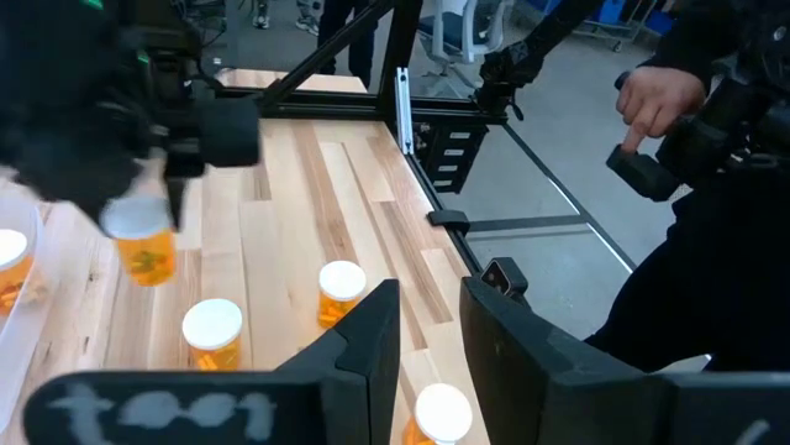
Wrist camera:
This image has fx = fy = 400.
Input: If the image is rotated 180 degrees, which side of the white cap @ (212, 319) does the bottle @ (440, 422) end up on: right or left? Format: JSON
Output: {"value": "left"}
Input: Suppose a haze effect is added that grows stronger toward the bottom of the picture; which of the white cap @ (212, 319) or the bottle @ (440, 422) looks hazier? Format: JSON
Output: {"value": "the bottle"}
Input: Does the white cap @ (212, 319) lie within pixel columns width / 2 to width? Format: JSON
Output: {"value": "no"}
